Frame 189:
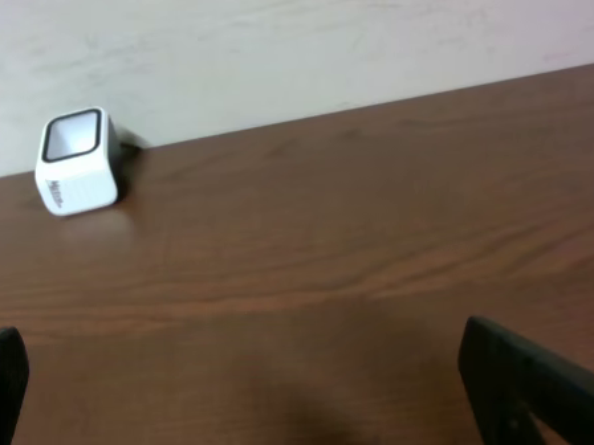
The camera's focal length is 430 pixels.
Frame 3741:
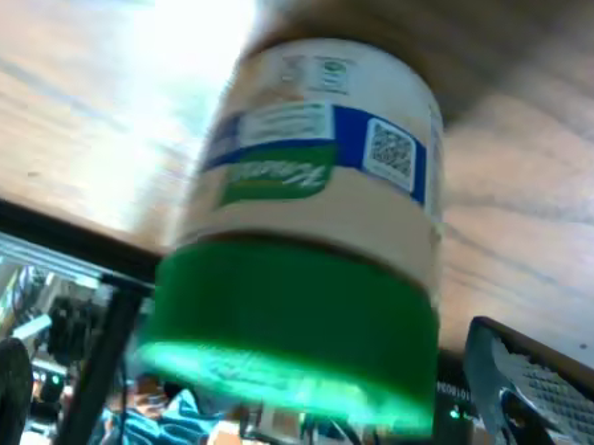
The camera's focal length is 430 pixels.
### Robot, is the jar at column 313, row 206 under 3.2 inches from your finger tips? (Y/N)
Y

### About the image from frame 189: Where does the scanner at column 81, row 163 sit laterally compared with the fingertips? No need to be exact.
7 inches left

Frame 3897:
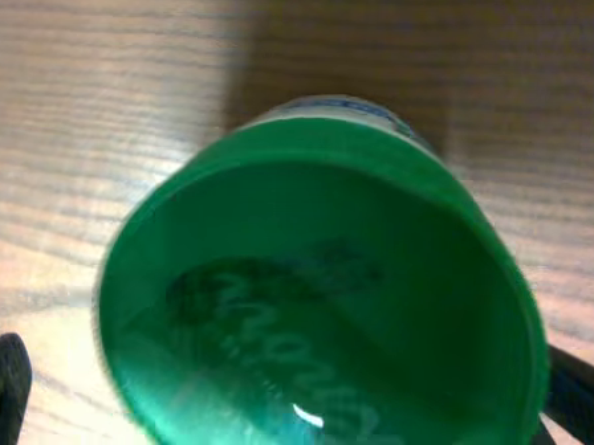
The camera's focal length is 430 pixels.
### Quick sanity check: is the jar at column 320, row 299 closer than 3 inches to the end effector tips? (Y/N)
Y

